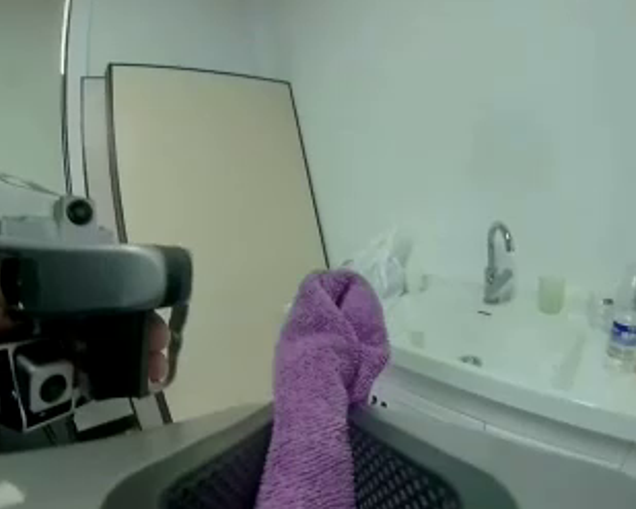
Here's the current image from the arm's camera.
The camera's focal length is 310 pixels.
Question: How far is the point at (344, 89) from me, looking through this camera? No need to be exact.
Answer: Around 129 cm.

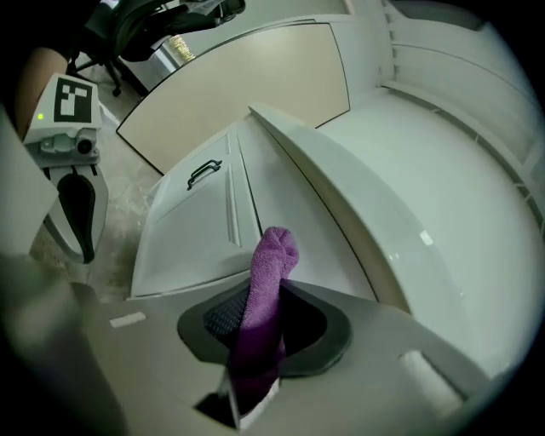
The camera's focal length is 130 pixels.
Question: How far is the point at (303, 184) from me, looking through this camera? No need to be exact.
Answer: Around 18 cm.

